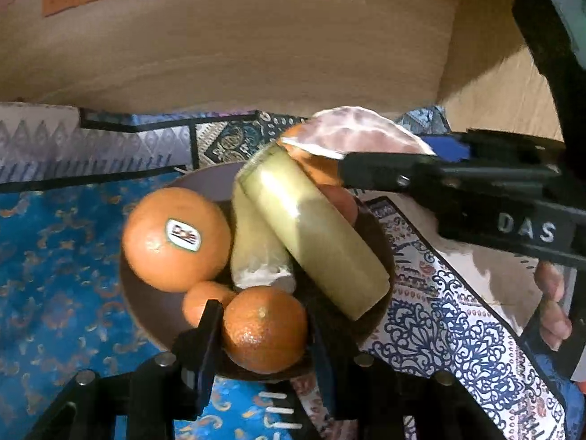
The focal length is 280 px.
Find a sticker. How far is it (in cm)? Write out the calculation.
Position in the image: (179, 232)
Endpoints: (165, 229), (200, 241)
Size in pixels = √((200 - 165)² + (241 - 229)²) = 37 px
True size ≈ 1.9 cm
Depth = focal length × true size / size in pixels = 280 × 1.9 / 37 = 14.4 cm
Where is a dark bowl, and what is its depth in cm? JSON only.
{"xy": [154, 309], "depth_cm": 14.9}
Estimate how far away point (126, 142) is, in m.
0.220
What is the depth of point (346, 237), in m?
0.142
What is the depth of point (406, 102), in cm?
33.8
